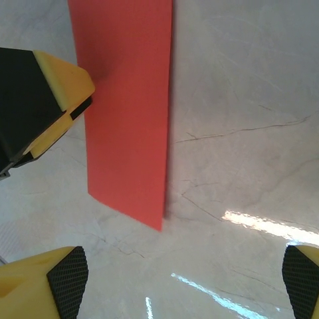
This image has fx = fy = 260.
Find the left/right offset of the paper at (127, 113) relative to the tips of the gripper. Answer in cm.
Close to 4.0 centimetres to the left.

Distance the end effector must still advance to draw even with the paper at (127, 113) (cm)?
It's 11.3 centimetres.

